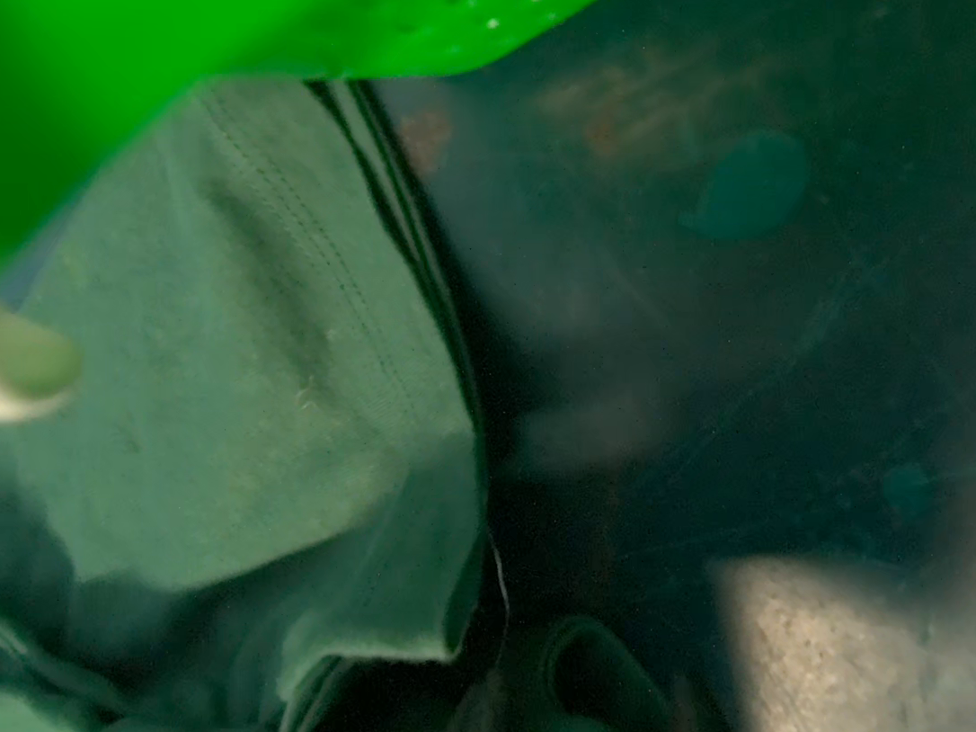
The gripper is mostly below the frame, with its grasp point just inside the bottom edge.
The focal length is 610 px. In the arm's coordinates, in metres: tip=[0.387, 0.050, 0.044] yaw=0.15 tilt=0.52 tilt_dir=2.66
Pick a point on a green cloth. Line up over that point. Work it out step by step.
Green cloth: at (139, 676)
Spot straight below the gripper: (635, 610)
Gap right in the picture ≈ -0.144 m
Gap up in the picture ≈ -0.044 m
Picture right, in the arm's axes = (cos(yaw), sin(yaw)) = (cos(0.15), sin(0.15)) = (0.989, 0.149)
Picture up, in the arm's axes = (-sin(yaw), cos(yaw)) = (-0.149, 0.989)
Move = gap right · picture right + gap up · picture up = -0.144 · (0.989, 0.149) + (-0.044) · (-0.149, 0.989) = (-0.136, -0.065) m
Target = tip + move = (0.387, 0.050) + (-0.136, -0.065) = (0.251, -0.015) m
Length of the move = √((-0.136)² + (-0.065)²) = 0.151 m
Already lined up (within 0.02 m)? 0.151 ≥ 0.02, so no
